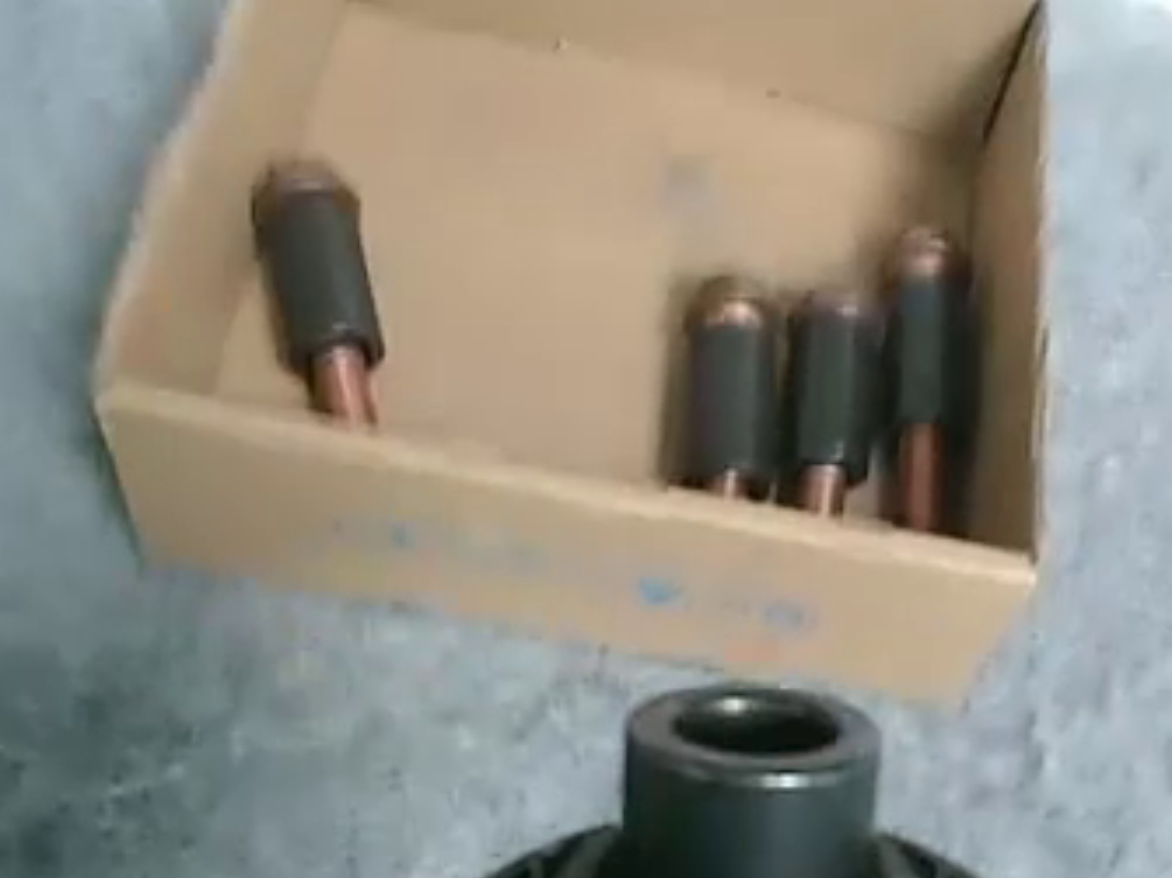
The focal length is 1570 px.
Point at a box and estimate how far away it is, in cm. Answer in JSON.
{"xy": [596, 78], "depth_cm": 36.0}
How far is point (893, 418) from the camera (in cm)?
32.0
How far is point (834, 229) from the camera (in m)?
0.355
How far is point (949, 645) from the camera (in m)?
0.283
